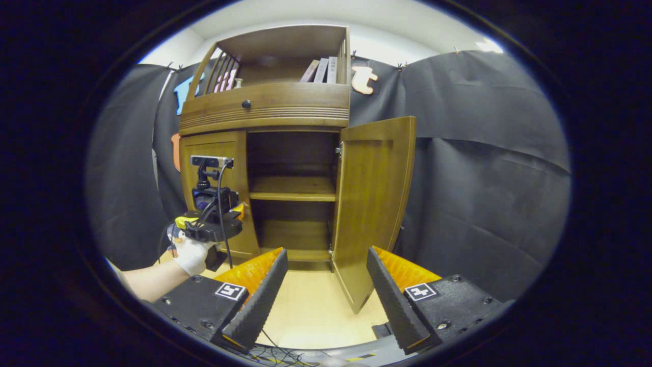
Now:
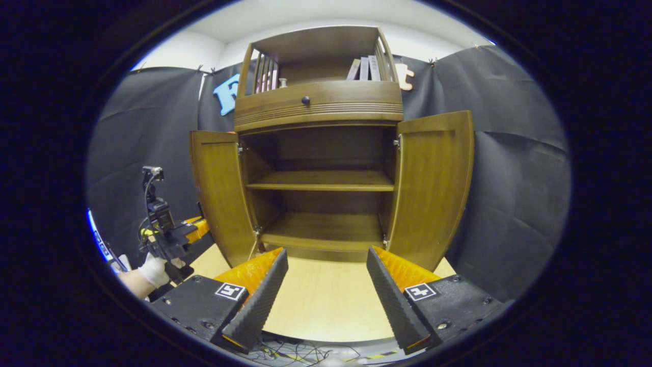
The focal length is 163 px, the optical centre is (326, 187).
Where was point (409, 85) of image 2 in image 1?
[370, 89]
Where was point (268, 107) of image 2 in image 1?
[211, 111]
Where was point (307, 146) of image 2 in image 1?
[255, 150]
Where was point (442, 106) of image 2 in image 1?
[401, 111]
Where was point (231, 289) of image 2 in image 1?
on the gripper
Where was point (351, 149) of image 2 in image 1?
[299, 154]
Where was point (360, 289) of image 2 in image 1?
[310, 298]
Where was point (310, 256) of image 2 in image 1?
hidden
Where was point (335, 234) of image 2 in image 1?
[282, 243]
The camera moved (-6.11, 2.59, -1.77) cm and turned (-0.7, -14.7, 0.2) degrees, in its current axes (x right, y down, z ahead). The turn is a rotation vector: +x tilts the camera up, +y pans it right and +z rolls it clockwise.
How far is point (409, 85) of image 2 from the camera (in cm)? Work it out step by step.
Match in image 1: (370, 89)
Lens distortion: too large to triangulate
Depth by eye ≈ 80.7 cm
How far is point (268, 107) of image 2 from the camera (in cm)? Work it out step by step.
Match in image 1: (211, 111)
Lens distortion: too large to triangulate
Depth by eye ≈ 44.0 cm
